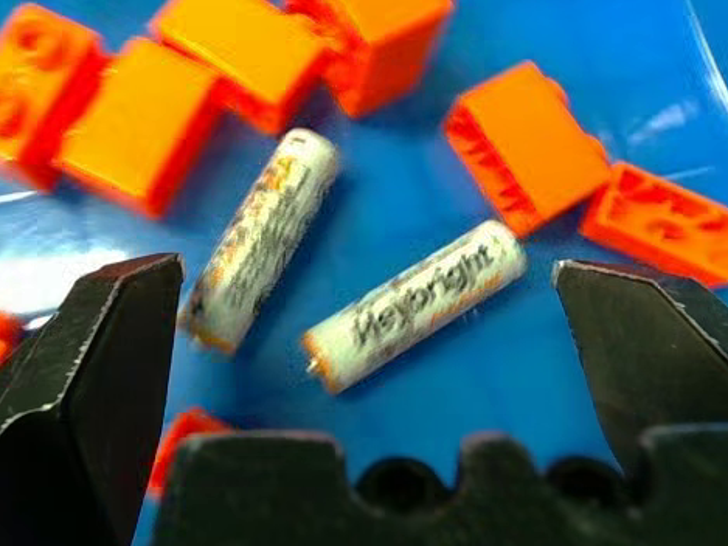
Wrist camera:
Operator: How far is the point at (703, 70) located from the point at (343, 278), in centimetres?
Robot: ~10.9cm
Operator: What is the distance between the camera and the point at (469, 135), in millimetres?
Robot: ~139mm
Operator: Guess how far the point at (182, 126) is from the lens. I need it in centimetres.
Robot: ~11.7cm
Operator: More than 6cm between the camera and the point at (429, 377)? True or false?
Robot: True
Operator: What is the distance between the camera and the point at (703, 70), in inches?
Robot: ~6.3in
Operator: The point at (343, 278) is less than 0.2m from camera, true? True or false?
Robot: True
